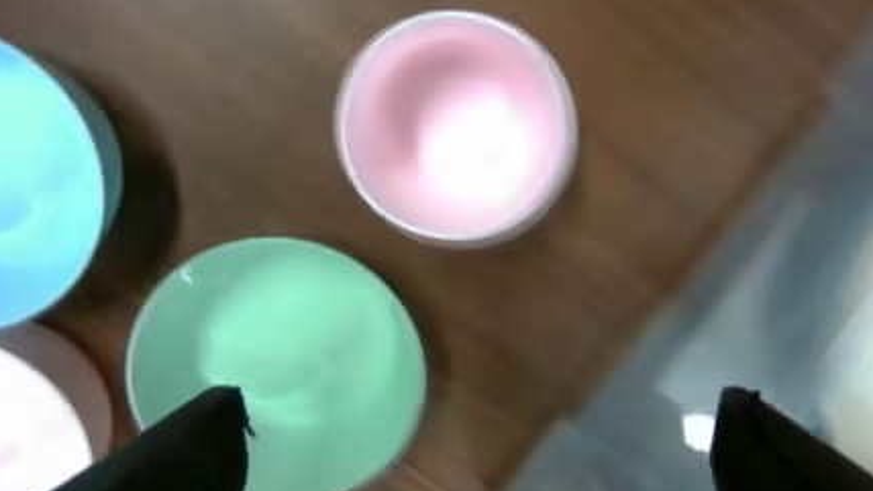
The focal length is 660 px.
Would you say the pink cup at x=453, y=115 is wider than 0.06 metres? Reply YES or NO.

YES

How far does the camera sit from the container at x=272, y=318?

0.307 metres

What's the distance from my viewpoint to the pink cup at x=453, y=115?

0.297 metres

